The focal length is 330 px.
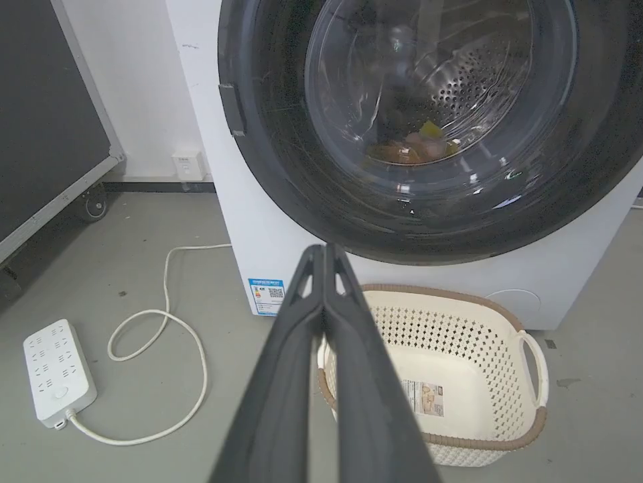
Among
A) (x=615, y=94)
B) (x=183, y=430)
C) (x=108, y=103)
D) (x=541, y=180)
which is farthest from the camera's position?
(x=108, y=103)

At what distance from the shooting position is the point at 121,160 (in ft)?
3.835

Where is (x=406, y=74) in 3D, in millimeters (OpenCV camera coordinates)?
(110, -214, 411)

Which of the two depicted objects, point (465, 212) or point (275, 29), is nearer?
point (275, 29)

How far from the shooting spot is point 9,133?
0.763 metres

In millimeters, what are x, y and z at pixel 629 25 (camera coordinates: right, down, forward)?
(305, -214, 293)

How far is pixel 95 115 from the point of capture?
1.035 meters

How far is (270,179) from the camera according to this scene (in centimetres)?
46.0

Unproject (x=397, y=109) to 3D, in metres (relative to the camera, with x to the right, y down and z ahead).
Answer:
(0.104, -0.180, 0.442)

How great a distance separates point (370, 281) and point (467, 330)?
19.5cm

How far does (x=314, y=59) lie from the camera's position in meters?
0.399

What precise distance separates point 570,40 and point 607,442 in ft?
1.977

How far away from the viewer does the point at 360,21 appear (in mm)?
373

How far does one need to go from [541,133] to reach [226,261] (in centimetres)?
76.7

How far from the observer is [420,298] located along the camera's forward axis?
0.585 metres

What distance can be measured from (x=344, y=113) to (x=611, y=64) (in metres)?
0.302

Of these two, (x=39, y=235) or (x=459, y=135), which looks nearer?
(x=459, y=135)

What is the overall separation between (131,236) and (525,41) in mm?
1112

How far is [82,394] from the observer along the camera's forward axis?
2.006ft

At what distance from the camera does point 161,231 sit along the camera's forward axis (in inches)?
41.50

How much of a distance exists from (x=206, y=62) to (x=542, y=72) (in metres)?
0.410

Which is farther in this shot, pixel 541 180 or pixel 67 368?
pixel 67 368

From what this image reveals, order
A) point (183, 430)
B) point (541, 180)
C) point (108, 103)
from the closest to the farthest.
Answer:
point (541, 180), point (183, 430), point (108, 103)
